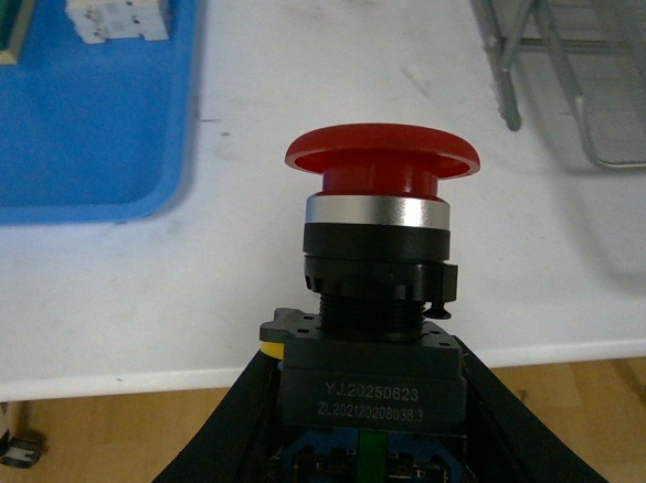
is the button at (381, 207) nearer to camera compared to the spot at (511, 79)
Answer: yes
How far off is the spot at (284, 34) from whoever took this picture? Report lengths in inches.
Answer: ~16.4 inches
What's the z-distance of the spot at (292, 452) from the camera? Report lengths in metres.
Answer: ~0.073 metres
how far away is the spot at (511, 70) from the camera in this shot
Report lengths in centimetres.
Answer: ~41.7 centimetres
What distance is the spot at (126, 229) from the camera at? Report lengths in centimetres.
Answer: ~31.6 centimetres
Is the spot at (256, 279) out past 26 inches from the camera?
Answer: no
